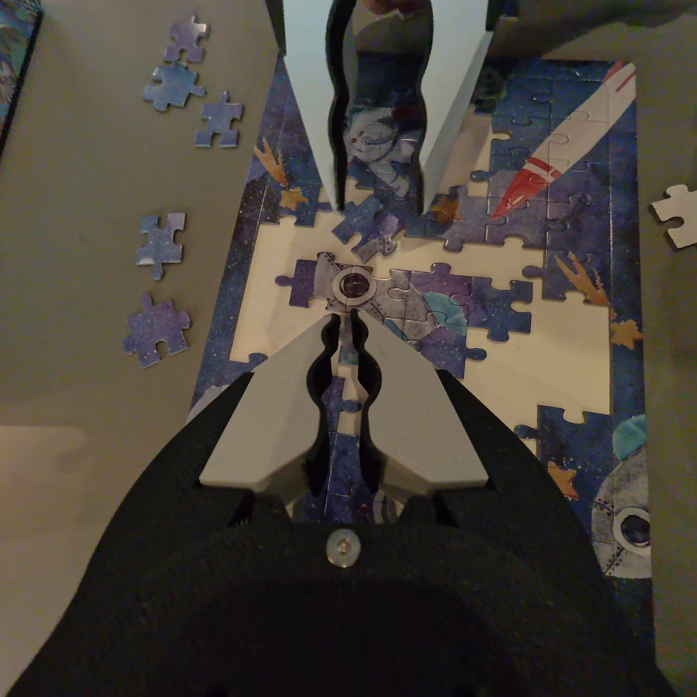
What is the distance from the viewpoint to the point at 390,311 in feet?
0.50

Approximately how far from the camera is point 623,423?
0.443 ft

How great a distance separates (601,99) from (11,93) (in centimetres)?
37.4

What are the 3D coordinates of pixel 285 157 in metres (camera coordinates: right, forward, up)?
(-0.038, 0.176, 0.115)

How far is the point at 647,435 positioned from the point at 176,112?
319mm

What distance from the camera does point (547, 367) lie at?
14.2 cm

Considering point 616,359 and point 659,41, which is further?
point 659,41

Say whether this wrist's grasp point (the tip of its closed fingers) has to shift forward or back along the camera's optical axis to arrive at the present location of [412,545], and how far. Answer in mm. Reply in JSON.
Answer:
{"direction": "back", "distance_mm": 102}

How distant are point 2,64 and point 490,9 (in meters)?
0.30

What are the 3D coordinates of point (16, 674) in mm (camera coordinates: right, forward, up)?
(-150, 132, -148)

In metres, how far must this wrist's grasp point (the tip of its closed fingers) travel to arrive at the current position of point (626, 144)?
0.18

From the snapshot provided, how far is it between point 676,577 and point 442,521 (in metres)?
0.14

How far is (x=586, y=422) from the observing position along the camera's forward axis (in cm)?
13.6

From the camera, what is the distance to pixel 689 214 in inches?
5.94

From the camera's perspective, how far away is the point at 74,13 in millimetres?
213

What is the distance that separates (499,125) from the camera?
170 millimetres

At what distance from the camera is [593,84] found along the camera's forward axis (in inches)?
6.72

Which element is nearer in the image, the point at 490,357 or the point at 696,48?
the point at 490,357

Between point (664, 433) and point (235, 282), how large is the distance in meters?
0.22

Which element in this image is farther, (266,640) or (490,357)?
(490,357)

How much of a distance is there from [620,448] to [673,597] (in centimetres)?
5.9

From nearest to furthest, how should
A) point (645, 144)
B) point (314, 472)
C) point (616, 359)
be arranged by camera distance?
point (314, 472) → point (616, 359) → point (645, 144)

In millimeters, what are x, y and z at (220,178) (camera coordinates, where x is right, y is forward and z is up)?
(-77, 177, 103)

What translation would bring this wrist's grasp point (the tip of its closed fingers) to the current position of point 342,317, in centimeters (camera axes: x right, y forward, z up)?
(-0.3, 0.2, 0.2)

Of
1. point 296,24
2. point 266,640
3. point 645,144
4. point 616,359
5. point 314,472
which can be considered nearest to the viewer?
point 266,640

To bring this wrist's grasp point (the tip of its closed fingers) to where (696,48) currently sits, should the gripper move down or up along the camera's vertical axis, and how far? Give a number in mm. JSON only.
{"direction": "up", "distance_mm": 160}

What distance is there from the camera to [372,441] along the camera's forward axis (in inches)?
2.88
